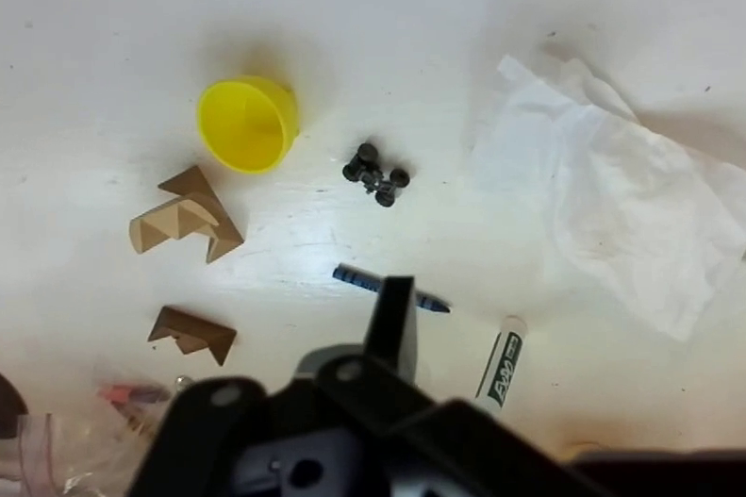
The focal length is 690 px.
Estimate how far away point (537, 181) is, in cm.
43.0
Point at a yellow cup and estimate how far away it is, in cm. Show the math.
Position in the image: (246, 124)
Opposite edges: (197, 124), (298, 124)
Apparent size = 298 − 197 = 101 px
Actual size ≈ 6.2 cm
Distance from the camera = focal length × actual size / apparent size = 690 × 6.2 / 101 = 42.4 cm
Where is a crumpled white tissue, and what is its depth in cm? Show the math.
Position in the image: (631, 204)
Opposite edges: (495, 116), (733, 270)
Apparent size = √((733 − 495)² + (270 − 116)²) = 283 px
Actual size ≈ 17.5 cm
Distance from the camera = focal length × actual size / apparent size = 690 × 17.5 / 283 = 42.7 cm
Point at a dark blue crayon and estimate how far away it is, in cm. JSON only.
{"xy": [354, 276], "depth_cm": 49.6}
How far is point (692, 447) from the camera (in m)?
0.501
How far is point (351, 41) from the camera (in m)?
0.416
